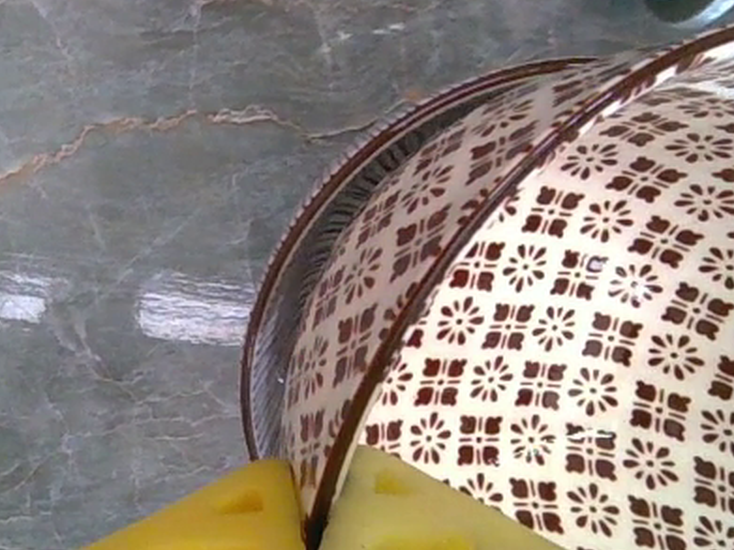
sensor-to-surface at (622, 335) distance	15.3cm
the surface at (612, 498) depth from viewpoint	14.9cm
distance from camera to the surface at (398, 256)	8.3cm
